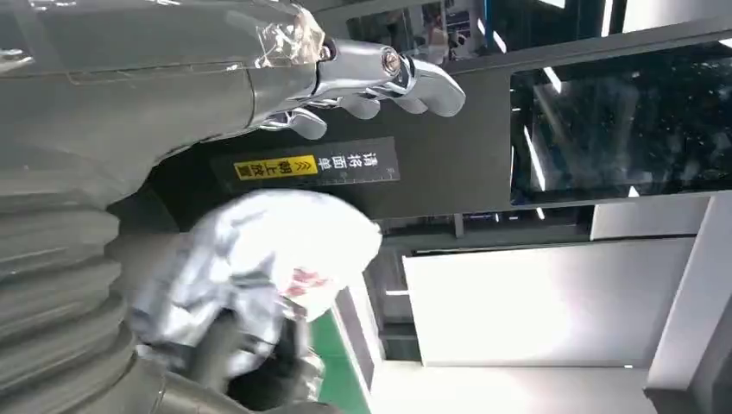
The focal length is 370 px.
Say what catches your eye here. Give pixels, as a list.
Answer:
- held parcel [268,259]

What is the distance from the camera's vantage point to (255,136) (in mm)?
372

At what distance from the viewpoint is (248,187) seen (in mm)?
410

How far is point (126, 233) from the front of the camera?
1.291ft
